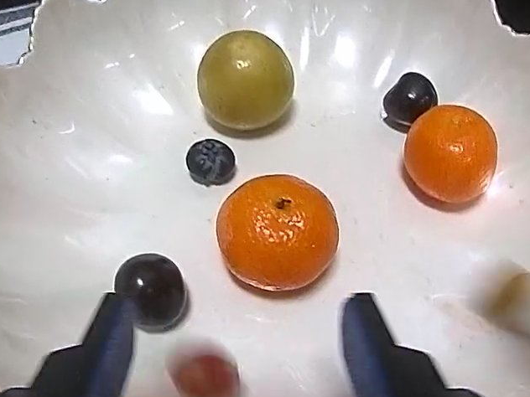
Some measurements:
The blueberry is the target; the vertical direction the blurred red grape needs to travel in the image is up.
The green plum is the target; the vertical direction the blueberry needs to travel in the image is up.
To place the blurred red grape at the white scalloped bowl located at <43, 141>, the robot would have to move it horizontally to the left in the image.
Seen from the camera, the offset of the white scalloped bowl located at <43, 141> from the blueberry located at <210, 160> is 7.9 centimetres to the left, 0.9 centimetres up and 0.6 centimetres back.
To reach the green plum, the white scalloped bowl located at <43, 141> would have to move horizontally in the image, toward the right.
